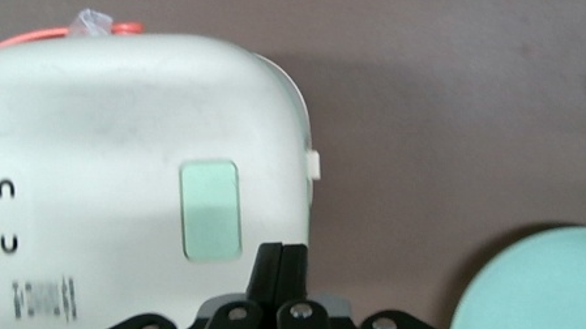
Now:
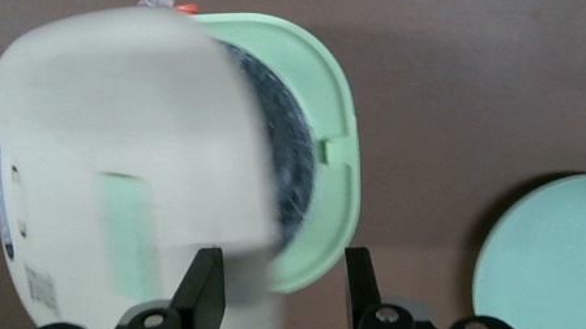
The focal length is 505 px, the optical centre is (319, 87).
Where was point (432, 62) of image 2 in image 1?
[412, 96]
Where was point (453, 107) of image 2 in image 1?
[433, 146]
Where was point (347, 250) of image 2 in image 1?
on the gripper
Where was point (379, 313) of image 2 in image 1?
on the gripper
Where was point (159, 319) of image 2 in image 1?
on the gripper
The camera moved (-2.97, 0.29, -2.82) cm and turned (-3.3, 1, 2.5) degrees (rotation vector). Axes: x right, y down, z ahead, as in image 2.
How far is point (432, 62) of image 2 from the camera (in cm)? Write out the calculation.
In image 1: (412, 96)
Lens distortion: small
Without the rotation = (412, 96) rotated by (3.3, -1, -2.5) degrees = (403, 63)
Disparity in x = 403 - 432 = -29 px
Pixels from centre = 403 - 319 = 84 px
Depth = (focal length * move right - pixels from centre * move ahead) / disparity = (505 * (-2.97) - 84 * (-2.82)) / (-29) = (-1499.85 - (-236.88)) / (-29) = -1262.97 / (-29) = 43.6 cm
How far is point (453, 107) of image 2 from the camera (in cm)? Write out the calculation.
In image 1: (433, 146)
Lens distortion: small
Without the rotation = (433, 146) rotated by (3.3, -1, -2.5) degrees = (425, 112)
Disparity in x = 425 - 453 = -28 px
Pixels from centre = 425 - 319 = 106 px
Depth = (focal length * move right - pixels from centre * move ahead) / disparity = (505 * (-2.97) - 106 * (-2.82)) / (-28) = (-1499.85 - (-298.92)) / (-28) = -1200.93 / (-28) = 42.9 cm
